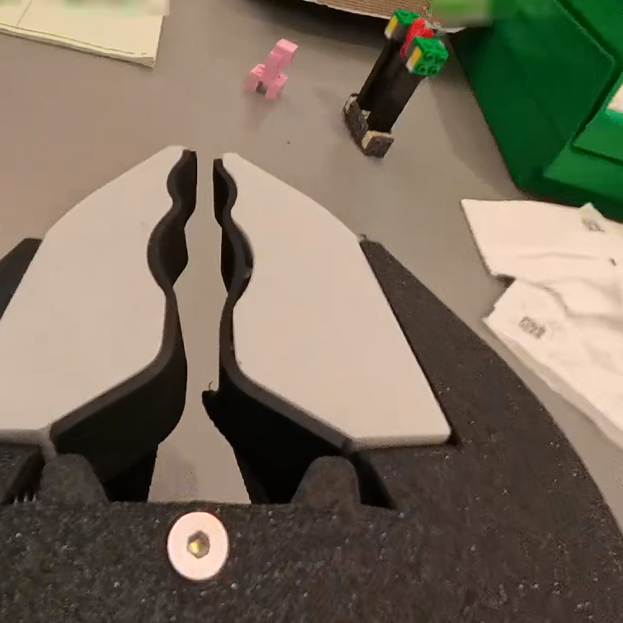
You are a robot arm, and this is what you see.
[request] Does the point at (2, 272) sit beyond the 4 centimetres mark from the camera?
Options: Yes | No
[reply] Yes
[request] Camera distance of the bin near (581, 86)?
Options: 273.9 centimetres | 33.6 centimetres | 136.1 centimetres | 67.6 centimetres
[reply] 33.6 centimetres
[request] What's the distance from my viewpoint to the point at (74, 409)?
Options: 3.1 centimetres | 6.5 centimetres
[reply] 6.5 centimetres
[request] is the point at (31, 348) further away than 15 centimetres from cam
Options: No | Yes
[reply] No
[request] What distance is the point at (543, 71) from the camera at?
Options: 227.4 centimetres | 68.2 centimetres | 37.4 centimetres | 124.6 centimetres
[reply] 37.4 centimetres
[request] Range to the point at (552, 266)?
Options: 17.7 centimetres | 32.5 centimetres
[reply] 32.5 centimetres
